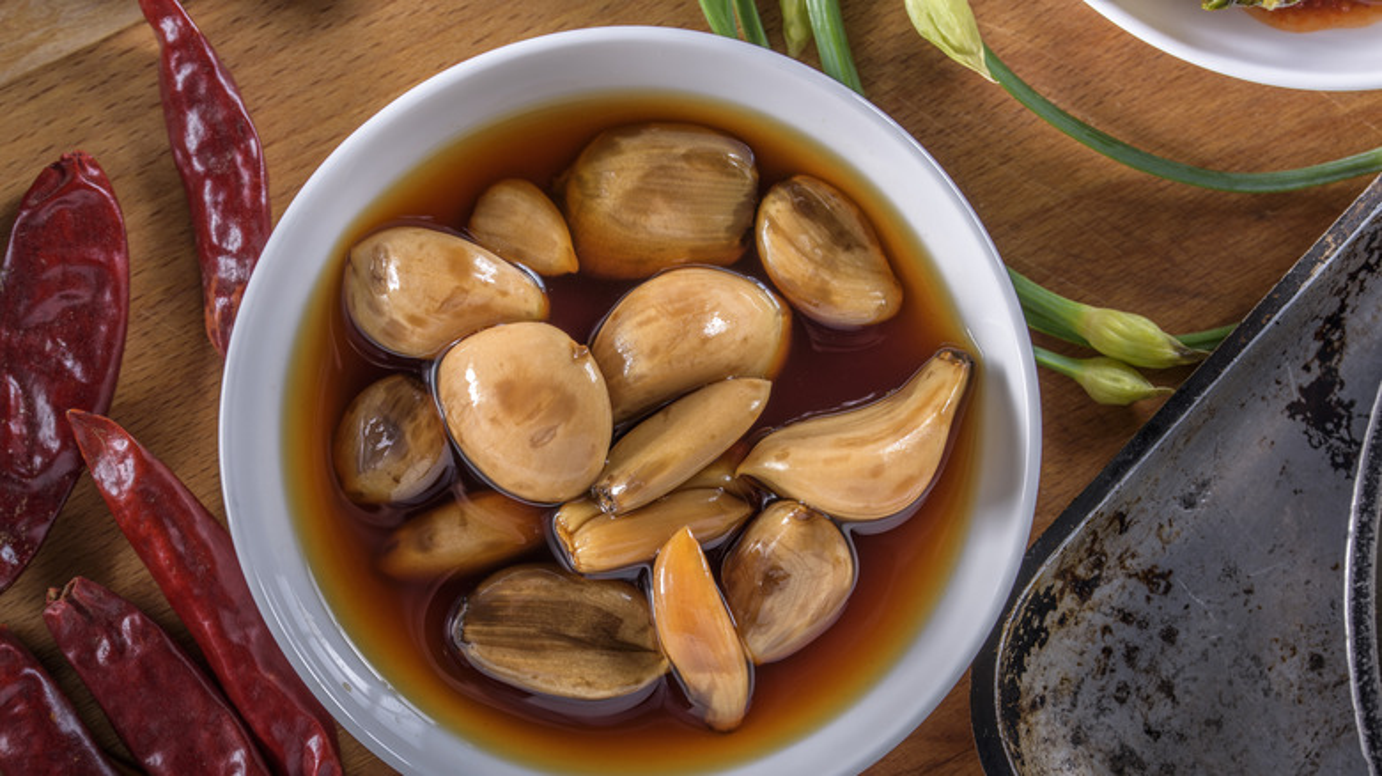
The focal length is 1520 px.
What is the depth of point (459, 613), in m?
0.207
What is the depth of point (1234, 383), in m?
0.211
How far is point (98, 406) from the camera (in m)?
0.223
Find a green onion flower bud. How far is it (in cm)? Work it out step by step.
Location: (1101, 378)
Edge pixels: (1032, 351), (1170, 392)
Span in the image = sqrt((1170 - 1032)**2 + (392 - 351)**2) = 144 px
Real span ~ 2.1 cm
Depth = focal length * real span / span in the image = 1520 * 2.1 / 144 = 22.2 cm
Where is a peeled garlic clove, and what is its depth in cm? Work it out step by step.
Location: (869, 447)
Edge pixels: (773, 491), (964, 395)
Span in the image = sqrt((964 - 773)**2 + (491 - 395)**2) = 214 px
Real span ~ 2.9 cm
Depth = focal length * real span / span in the image = 1520 * 2.9 / 214 = 20.6 cm
